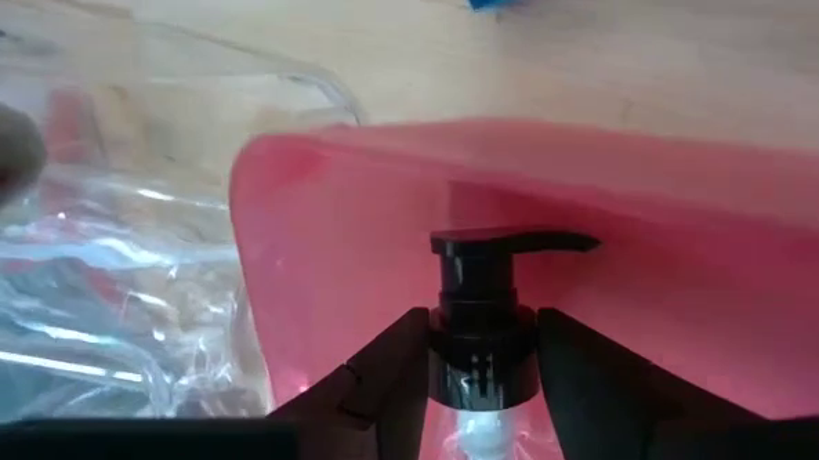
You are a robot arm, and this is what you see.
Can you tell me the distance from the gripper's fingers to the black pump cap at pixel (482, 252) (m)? 0.024
